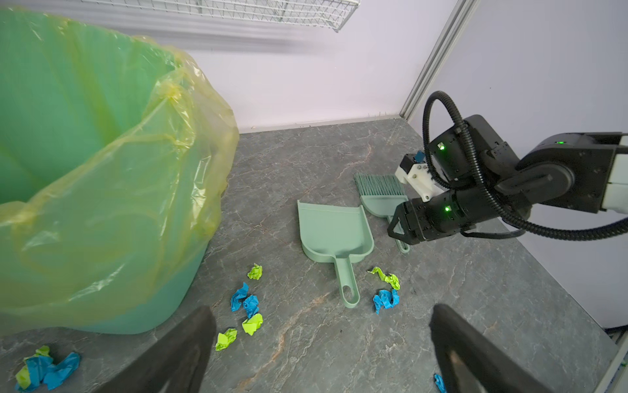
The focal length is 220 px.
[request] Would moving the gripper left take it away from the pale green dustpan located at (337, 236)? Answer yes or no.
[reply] Yes
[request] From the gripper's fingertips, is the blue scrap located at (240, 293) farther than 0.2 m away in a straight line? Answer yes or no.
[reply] Yes
